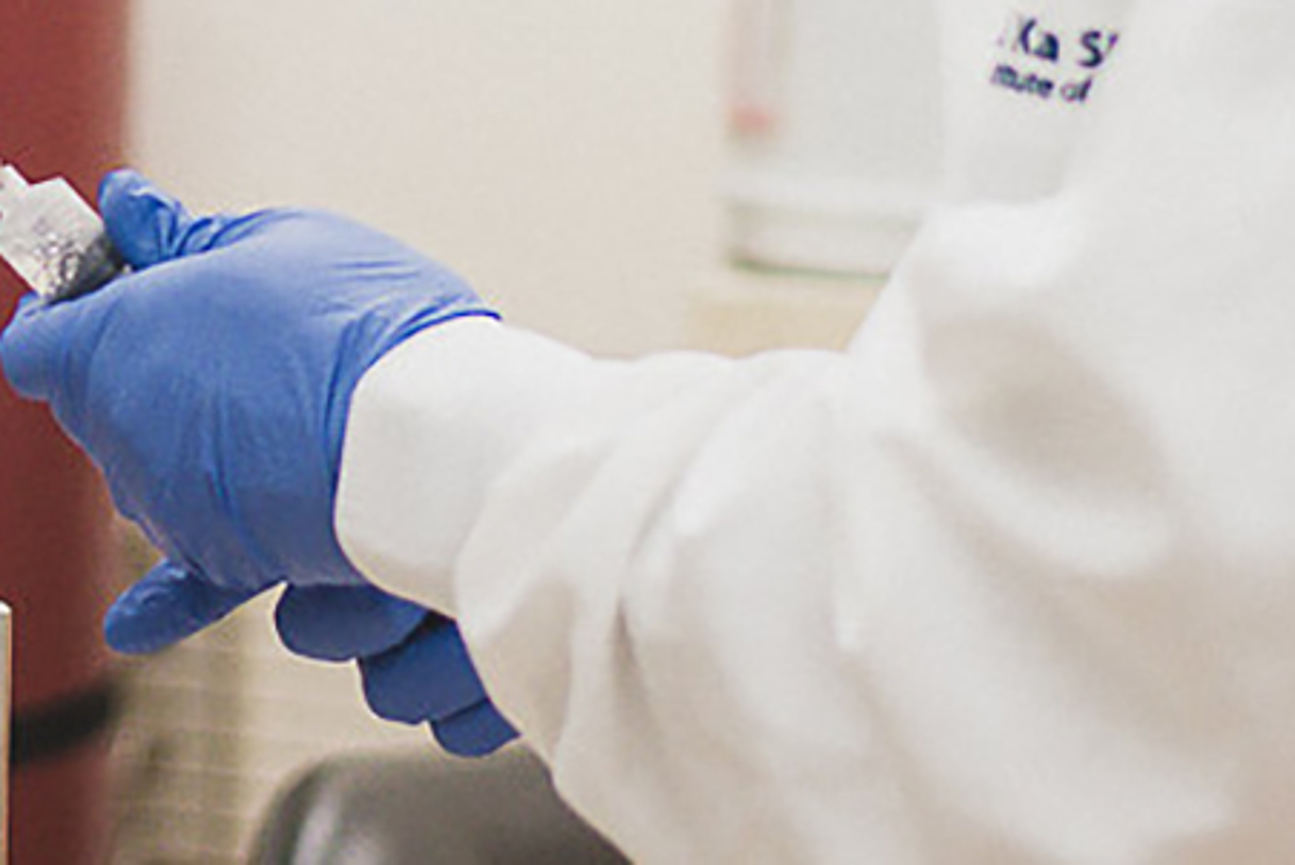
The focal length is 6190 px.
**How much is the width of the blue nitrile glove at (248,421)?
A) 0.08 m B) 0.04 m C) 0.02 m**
A

